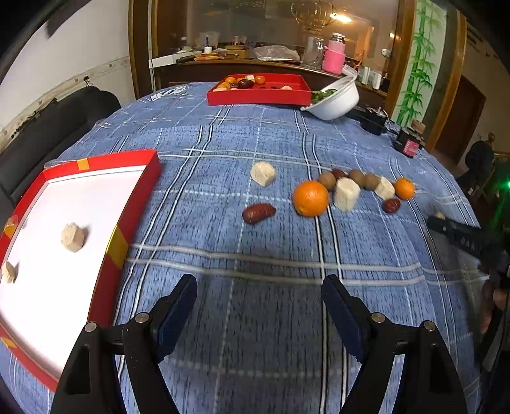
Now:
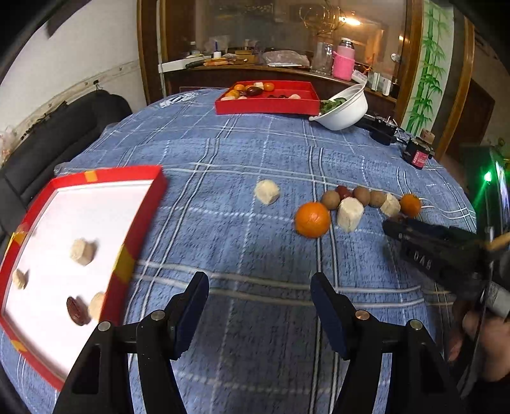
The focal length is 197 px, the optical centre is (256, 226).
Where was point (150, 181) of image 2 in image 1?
[144, 166]
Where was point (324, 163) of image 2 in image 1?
[317, 149]
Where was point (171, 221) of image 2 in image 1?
[166, 204]
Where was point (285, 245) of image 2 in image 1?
[284, 224]
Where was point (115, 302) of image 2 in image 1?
[108, 287]
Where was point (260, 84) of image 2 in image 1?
[252, 77]
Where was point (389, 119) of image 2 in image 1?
[379, 110]
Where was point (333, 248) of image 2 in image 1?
[332, 227]
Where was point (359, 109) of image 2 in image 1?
[350, 99]
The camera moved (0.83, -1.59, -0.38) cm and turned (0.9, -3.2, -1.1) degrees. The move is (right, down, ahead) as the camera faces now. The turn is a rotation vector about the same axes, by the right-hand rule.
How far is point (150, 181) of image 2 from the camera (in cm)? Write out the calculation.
Match in image 1: (144, 166)
Lens distortion: too large to triangulate
Depth by eye ≈ 22.0 cm
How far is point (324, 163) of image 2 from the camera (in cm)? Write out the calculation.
Match in image 1: (317, 149)
Lens distortion: too large to triangulate
Depth by eye ≈ 27.2 cm
